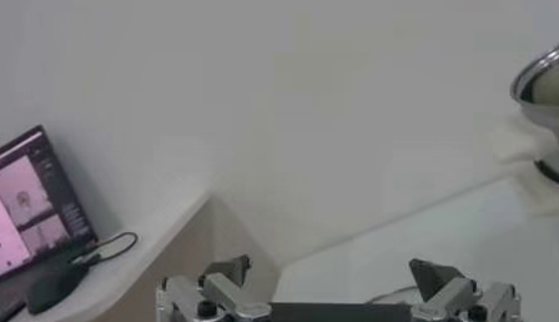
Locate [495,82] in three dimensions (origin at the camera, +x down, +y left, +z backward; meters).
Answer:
(-0.125, -0.348, -0.635)

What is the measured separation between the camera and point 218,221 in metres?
0.835

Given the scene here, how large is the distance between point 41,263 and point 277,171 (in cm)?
54.1

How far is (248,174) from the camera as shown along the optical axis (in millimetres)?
791

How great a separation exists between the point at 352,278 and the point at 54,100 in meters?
0.678

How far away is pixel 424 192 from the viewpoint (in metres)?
0.710

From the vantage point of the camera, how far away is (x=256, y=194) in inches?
31.42

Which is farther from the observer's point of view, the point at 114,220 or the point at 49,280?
the point at 114,220

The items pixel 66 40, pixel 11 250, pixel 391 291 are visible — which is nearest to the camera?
pixel 391 291

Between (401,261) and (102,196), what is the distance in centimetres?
62.5

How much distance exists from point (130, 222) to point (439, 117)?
2.114ft

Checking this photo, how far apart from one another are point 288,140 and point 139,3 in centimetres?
36.2

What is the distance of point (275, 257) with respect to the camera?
2.702ft

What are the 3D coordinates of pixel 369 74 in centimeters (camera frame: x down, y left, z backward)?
(-14.5, -15.3, -68.4)

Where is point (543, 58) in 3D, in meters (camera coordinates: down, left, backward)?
(-0.112, -0.286, -0.423)

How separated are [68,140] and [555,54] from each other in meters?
0.862

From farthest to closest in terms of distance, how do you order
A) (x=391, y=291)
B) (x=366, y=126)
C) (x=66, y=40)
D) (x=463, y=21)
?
(x=66, y=40) > (x=366, y=126) > (x=463, y=21) > (x=391, y=291)

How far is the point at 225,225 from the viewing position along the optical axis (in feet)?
2.738

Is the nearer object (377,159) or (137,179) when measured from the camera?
(377,159)

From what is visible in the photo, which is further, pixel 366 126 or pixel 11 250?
pixel 11 250

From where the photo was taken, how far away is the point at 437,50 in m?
0.646

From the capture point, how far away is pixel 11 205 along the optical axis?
901 mm

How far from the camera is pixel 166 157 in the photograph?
82.9 centimetres
